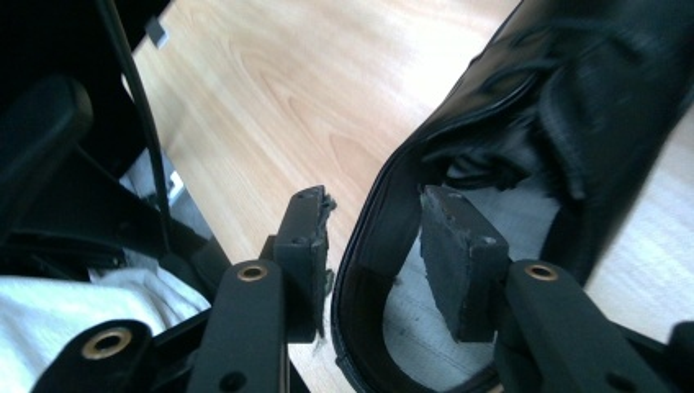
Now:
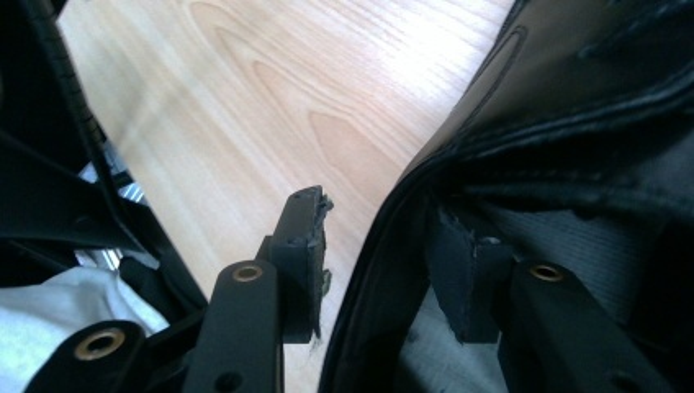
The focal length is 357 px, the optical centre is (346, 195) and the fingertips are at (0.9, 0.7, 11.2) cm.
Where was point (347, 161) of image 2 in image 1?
[357, 171]
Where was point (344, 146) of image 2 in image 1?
[355, 160]
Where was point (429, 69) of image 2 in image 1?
[419, 107]
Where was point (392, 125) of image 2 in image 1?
[390, 145]
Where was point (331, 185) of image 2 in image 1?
[344, 189]
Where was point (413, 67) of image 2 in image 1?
[407, 105]
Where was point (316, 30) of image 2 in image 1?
[338, 77]
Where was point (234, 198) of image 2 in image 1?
[268, 199]
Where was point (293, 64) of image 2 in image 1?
[319, 100]
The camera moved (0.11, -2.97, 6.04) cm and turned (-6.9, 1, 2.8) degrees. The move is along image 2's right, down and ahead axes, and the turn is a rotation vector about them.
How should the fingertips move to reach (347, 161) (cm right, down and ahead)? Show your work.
Same point in image 1: (357, 171)
Lens distortion: small
With the camera's turn undone = (357, 171) rotated by (6.9, -1, -2.8) degrees = (349, 127)
Disparity in y = 127 - 161 = -34 px
Pixels from centre = 127 - 195 = -68 px
Depth = (focal length × move down - pixels from centre × move ahead) / disparity = (357 × (-2.97) - (-68) × 6.04) / (-34) = (-1060.29 - (-410.72)) / (-34) = -649.57 / (-34) = 19.1 cm
Right of the camera = (x - centre x) × depth / focal length = (347 - 346) × 19.1 / 357 = 0.1 cm
Down from the camera = (y - centre y) × depth / focal length = (161 - 195) × 19.1 / 357 = -1.8 cm
From the fingertips = (right, down, depth) - fingertips = (0.1, -1.8, 19.1) - (0.9, 0.7, 11.2) = (-0.8, -2.5, 7.9) cm
If I closed now, would that point be between the fingertips? no
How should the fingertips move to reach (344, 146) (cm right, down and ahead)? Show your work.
Same point in image 1: (355, 160)
Lens distortion: small
With the camera's turn undone = (355, 160) rotated by (6.9, -1, -2.8) degrees = (346, 116)
Disparity in y = 116 - 146 = -30 px
Pixels from centre = 116 - 195 = -79 px
Depth = (focal length × move down - pixels from centre × move ahead) / disparity = (357 × (-2.97) - (-79) × 6.04) / (-30) = (-1060.29 - (-477.16)) / (-30) = -583.13 / (-30) = 19.4 cm
Right of the camera = (x - centre x) × depth / focal length = (344 - 346) × 19.4 / 357 = -0.1 cm
Down from the camera = (y - centre y) × depth / focal length = (146 - 195) × 19.4 / 357 = -2.7 cm
From the fingertips = (right, down, depth) - fingertips = (-0.1, -2.7, 19.4) - (0.9, 0.7, 11.2) = (-1.0, -3.4, 8.2) cm
If I closed now, would that point be between the fingertips? no
